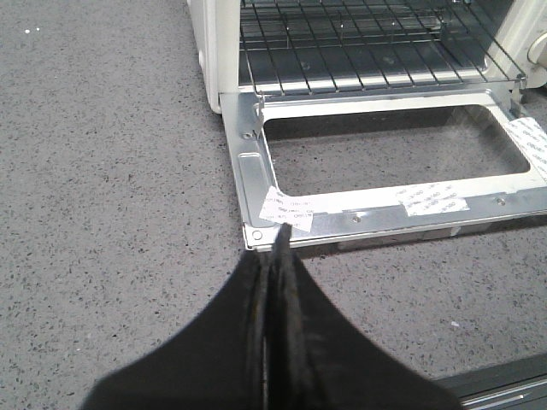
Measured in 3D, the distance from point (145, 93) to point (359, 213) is 26 centimeters.
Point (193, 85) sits 45 centimeters from the camera.
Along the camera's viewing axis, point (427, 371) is 27 centimeters out.
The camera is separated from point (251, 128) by 35 centimeters.
